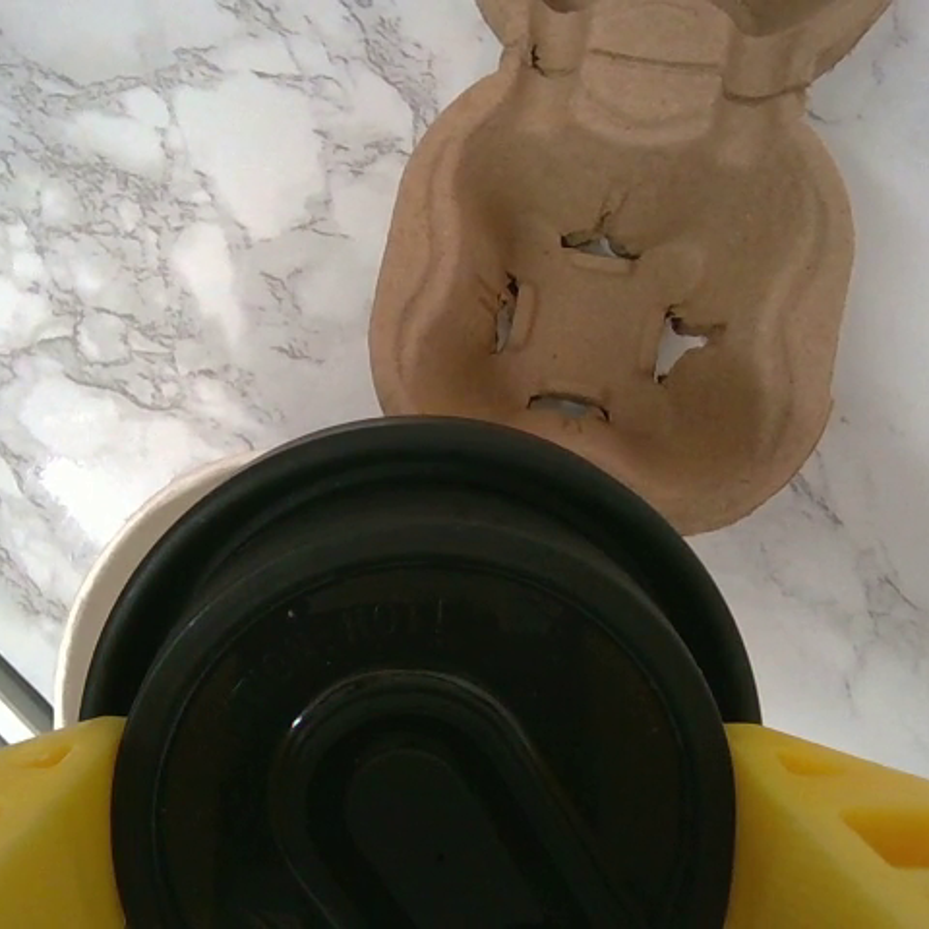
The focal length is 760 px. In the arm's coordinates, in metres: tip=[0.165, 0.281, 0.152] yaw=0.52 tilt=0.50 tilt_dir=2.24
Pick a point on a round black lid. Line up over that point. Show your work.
Round black lid: at (419, 715)
Spot straight below the gripper: (422, 764)
Gap right in the picture ≈ 0.001 m
Gap up in the picture ≈ 0.010 m
Picture right, in the arm's axes = (cos(yaw), sin(yaw)) = (cos(0.52), sin(0.52)) = (0.868, 0.497)
Picture up, in the arm's axes = (-sin(yaw), cos(yaw)) = (-0.497, 0.868)
Move = gap right × picture right + gap up × picture up = 0.001 × (0.868, 0.497) + 0.010 × (-0.497, 0.868) = (-0.004, 0.009) m
New position = tip + move = (0.165, 0.281) + (-0.004, 0.009) = (0.161, 0.290) m
Distance to move = √((-0.004)² + 0.009²) = 0.010 m
Already lined up (within 0.02 m)? 0.010 < 0.02, so yes
